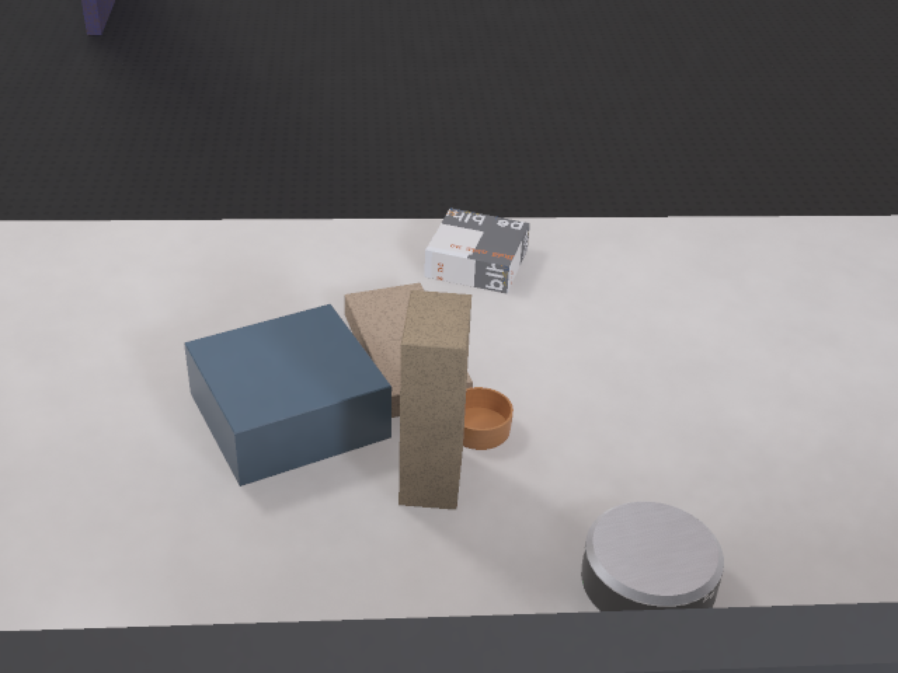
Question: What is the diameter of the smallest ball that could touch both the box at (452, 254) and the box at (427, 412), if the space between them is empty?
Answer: 0.199 metres

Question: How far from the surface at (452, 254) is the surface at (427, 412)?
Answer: 0.272 metres

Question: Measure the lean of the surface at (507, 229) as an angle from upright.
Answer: 90°

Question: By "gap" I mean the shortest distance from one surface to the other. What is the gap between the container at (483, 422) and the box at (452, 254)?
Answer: 0.148 metres

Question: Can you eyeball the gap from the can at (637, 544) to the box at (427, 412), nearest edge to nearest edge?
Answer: 0.092 metres

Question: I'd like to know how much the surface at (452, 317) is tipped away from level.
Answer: 0°

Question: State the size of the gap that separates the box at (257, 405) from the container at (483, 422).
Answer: 0.041 metres

